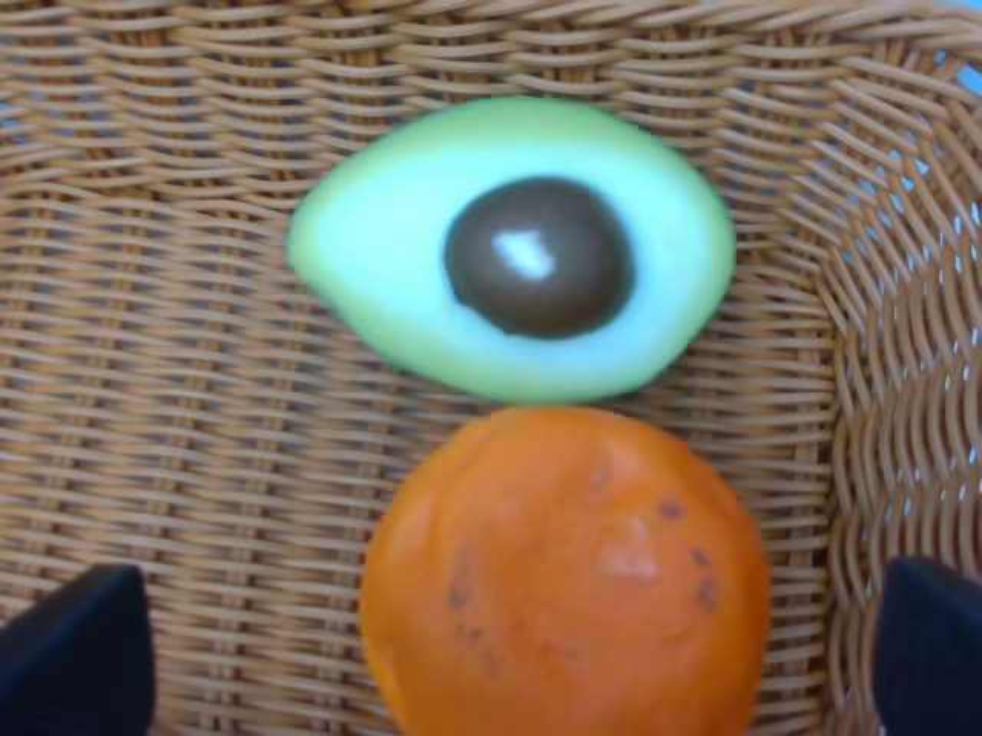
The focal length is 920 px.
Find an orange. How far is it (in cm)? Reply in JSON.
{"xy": [568, 575], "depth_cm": 15.2}
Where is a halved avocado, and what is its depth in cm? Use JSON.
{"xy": [514, 247], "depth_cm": 17.7}
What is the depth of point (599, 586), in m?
0.15
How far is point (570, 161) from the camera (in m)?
0.19
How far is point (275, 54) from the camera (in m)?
0.21
